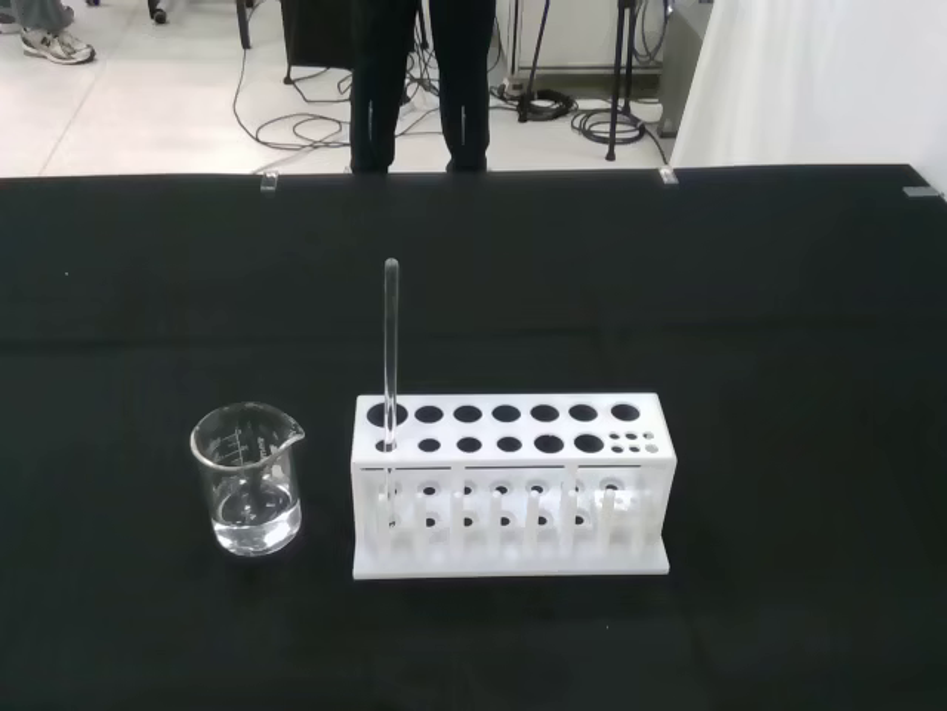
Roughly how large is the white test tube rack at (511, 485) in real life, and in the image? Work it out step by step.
True span ≈ 22.7 cm
Edges: (352, 486), (671, 484)
Span in pixels = √((671 - 352)² + (486 - 484)²) = 319 px
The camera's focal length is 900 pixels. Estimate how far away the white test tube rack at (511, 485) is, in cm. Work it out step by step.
Distance from the camera = focal length × true span / span in pixels = 900 × 22.7 / 319 = 64.0 cm
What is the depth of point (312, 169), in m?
2.750
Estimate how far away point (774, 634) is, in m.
0.628
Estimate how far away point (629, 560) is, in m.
0.666
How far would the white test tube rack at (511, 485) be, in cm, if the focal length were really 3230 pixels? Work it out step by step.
Distance from the camera = focal length × true span / span in pixels = 3230 × 22.7 / 319 = 229.8 cm
